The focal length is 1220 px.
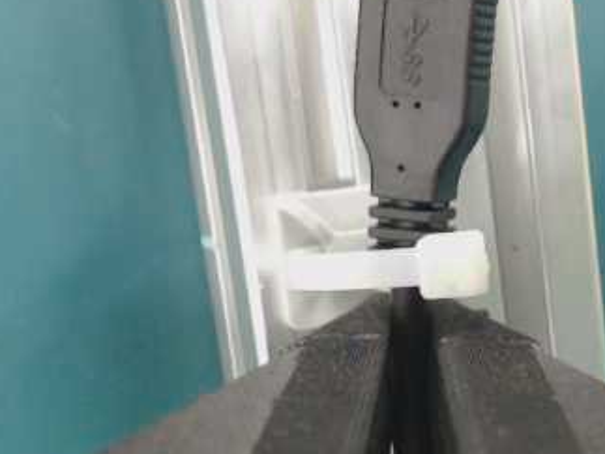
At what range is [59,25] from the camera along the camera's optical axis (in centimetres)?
19.2

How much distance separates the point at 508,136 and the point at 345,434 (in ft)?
0.323

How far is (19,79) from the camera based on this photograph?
19.1 cm

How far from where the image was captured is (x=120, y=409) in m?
0.199

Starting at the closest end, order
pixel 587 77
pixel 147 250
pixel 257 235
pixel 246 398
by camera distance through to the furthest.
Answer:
pixel 246 398 → pixel 257 235 → pixel 147 250 → pixel 587 77

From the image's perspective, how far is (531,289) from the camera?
0.649 feet

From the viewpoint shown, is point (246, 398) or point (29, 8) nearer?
point (246, 398)

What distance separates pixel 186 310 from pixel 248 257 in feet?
0.084

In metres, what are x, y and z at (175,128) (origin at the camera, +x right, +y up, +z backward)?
(-0.020, 0.016, -0.199)

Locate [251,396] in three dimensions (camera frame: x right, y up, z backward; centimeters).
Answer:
(-0.5, -1.6, -11.5)

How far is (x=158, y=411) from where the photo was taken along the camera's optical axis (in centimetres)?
20.1

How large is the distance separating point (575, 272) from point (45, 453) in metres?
0.091

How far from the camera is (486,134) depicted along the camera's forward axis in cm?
19.4

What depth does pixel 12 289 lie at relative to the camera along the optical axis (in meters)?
0.193

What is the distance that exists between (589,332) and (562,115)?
0.037 meters

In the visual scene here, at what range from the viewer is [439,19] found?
127mm

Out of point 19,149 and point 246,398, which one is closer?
point 246,398

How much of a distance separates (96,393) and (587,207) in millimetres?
86

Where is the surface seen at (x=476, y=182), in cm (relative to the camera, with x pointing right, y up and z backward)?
(2.8, 0.7, -19.3)

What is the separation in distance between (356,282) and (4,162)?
73 mm

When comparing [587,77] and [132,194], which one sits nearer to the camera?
[132,194]

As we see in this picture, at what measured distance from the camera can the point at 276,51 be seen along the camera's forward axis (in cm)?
18.3

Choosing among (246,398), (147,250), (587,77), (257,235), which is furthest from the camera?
(587,77)
